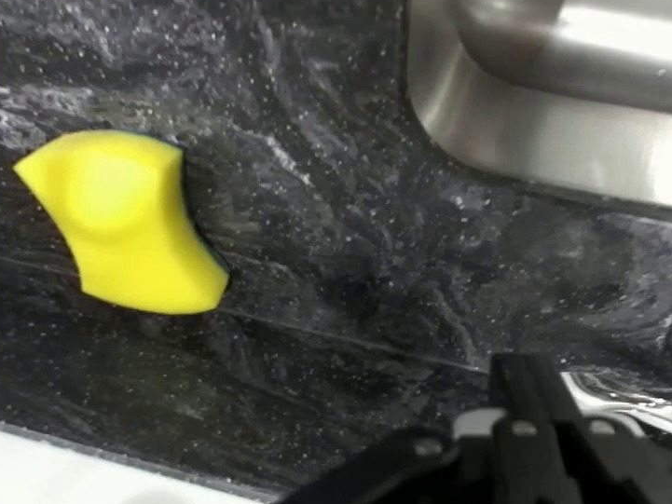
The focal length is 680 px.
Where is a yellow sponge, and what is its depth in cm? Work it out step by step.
Pixel: (129, 224)
Edge pixels: (81, 131), (184, 314)
Size in pixels = sqrt((184 - 81)^2 + (314 - 131)^2) = 210 px
True size ≈ 10.0 cm
Distance from the camera = focal length * true size / size in pixels = 680 * 10.0 / 210 = 32.4 cm
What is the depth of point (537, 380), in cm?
15.1
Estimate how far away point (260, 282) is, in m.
0.370
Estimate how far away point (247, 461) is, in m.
0.333
